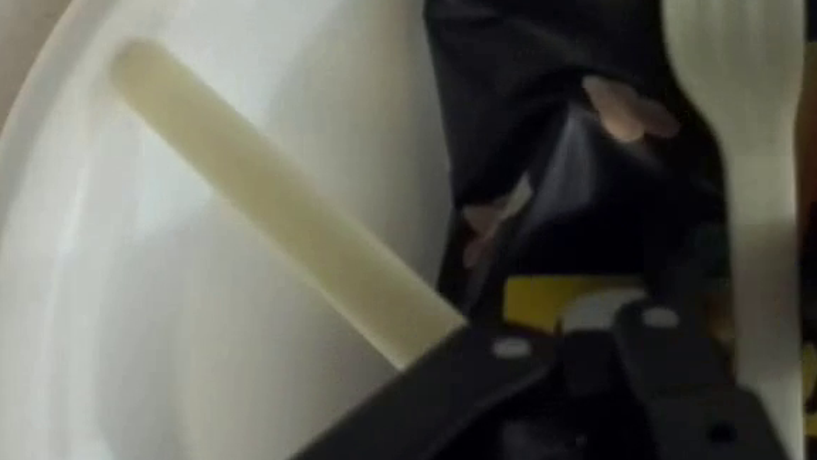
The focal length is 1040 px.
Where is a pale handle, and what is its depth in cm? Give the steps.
Position in the image: (256, 173)
Edge pixels: (252, 225), (302, 173)
Size in pixels = sqrt((302 - 252)^2 + (225 - 173)^2) = 72 px
Physical size ≈ 1.0 cm
Depth = focal length * physical size / size in pixels = 1040 * 1.0 / 72 = 14.4 cm
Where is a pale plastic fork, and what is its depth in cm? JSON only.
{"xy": [735, 44], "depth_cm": 15.6}
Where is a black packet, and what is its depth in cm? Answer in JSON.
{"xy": [566, 17], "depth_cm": 15.9}
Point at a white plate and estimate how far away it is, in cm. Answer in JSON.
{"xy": [112, 315], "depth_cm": 17.0}
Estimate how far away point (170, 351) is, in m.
0.180
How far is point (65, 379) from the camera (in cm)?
16.6
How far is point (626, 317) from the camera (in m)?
0.129
